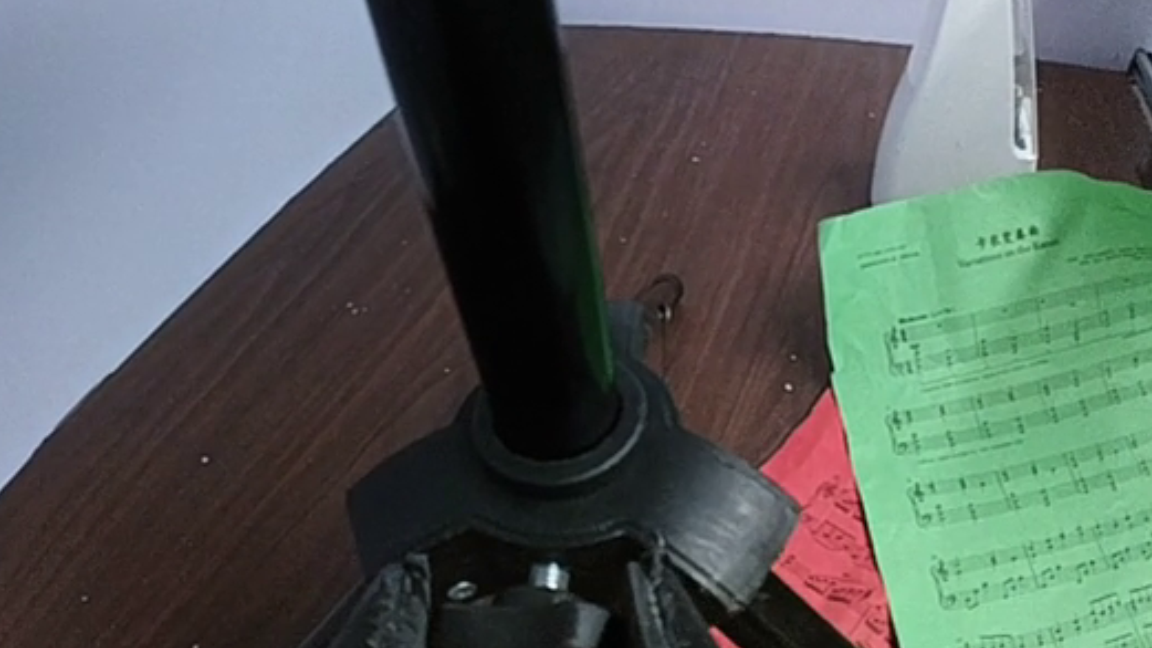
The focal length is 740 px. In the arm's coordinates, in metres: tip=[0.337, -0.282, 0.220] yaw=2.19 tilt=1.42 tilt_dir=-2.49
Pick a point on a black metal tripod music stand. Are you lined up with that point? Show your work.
Black metal tripod music stand: pixel (558, 542)
Where the gripper would land if lowered vertically: (525, 596)
Error right in the image: about 0.007 m
Error up in the image: about 0.004 m
Image right, in the arm's axes = (cos(yaw), sin(yaw)) = (cos(2.19), sin(2.19)) = (-0.580, 0.814)
Image up, in the arm's axes = (-sin(yaw), cos(yaw)) = (-0.814, -0.580)
Move = error right * image right + error up * image up = 0.007 * (-0.580, 0.814) + 0.004 * (-0.814, -0.580) = (-0.007, 0.003) m
New position = tip + move = (0.337, -0.282) + (-0.007, 0.003) = (0.330, -0.279) m
Distance to move = sqrt((-0.007)^2 + 0.003^2) = 0.008 m
Lined up (within 0.02 m)? 0.008 < 0.02, so yes
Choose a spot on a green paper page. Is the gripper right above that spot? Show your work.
Green paper page: pixel (1011, 317)
Where the gripper would land if lowered vertically: (525, 596)
Error right in the image: about 0.219 m
Error up in the image: about 0.195 m
Image right, in the arm's axes = (cos(yaw), sin(yaw)) = (cos(2.19), sin(2.19)) = (-0.580, 0.814)
Image up, in the arm's axes = (-sin(yaw), cos(yaw)) = (-0.814, -0.580)
Move = error right * image right + error up * image up = 0.219 * (-0.580, 0.814) + 0.195 * (-0.814, -0.580) = (-0.286, 0.065) m
New position = tip + move = (0.337, -0.282) + (-0.286, 0.065) = (0.051, -0.217) m
Distance to move = sqrt((-0.286)^2 + 0.065^2) = 0.293 m
Lined up (within 0.02 m)? 0.293 >= 0.02, so no
